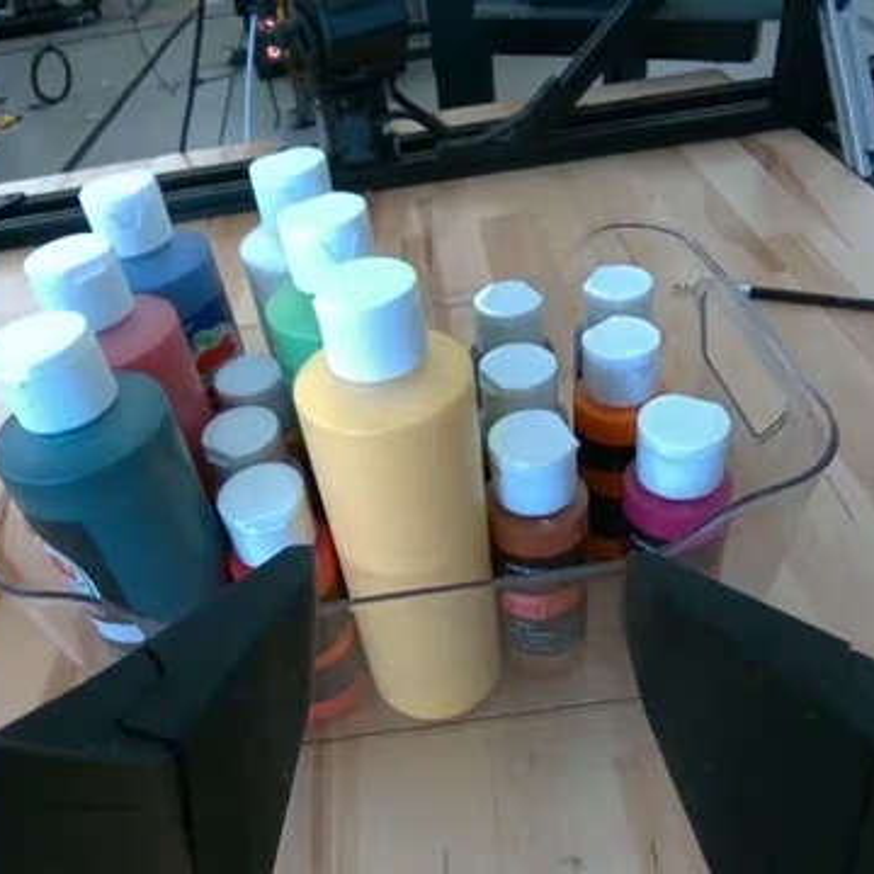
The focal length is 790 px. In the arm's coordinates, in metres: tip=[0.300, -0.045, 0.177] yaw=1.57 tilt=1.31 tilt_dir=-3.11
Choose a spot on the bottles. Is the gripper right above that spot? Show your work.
Bottles: at (394, 486)
Spot straight below the gripper: below the picture
Offset right in the picture ≈ -0.018 m
Offset up in the picture ≈ 0.086 m
Picture right, in the arm's axes = (cos(yaw), sin(yaw)) = (cos(1.57), sin(1.57)) = (0.001, 1.000)
Picture up, in the arm's axes = (-sin(yaw), cos(yaw)) = (-1.000, 0.001)
Move = offset right × picture right + offset up × picture up = -0.018 × (0.001, 1.000) + 0.086 × (-1.000, 0.001) = (-0.086, -0.018) m
Goal = tip + move = (0.300, -0.045) + (-0.086, -0.018) = (0.214, -0.063) m
Distance to move = √((-0.086)² + (-0.018)²) = 0.088 m
Lined up (within 0.02 m)? 0.088 ≥ 0.02, so no
